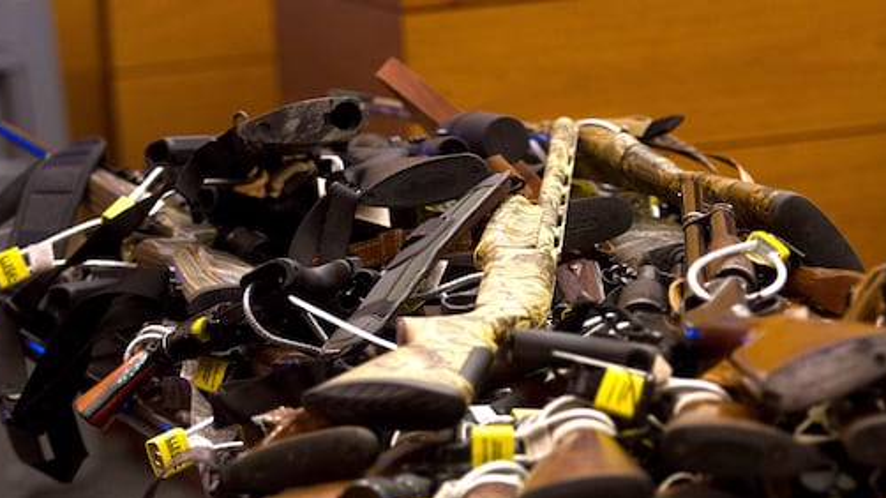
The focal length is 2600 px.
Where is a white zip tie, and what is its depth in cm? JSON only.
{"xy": [341, 322], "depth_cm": 253.2}
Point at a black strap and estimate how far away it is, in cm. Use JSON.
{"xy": [34, 223], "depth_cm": 326.0}
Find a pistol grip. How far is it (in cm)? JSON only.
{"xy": [115, 389], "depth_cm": 273.0}
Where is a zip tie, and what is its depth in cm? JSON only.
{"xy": [45, 248], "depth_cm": 312.0}
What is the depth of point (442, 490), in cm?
221.8
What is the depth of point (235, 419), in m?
2.549
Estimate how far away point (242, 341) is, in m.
2.660
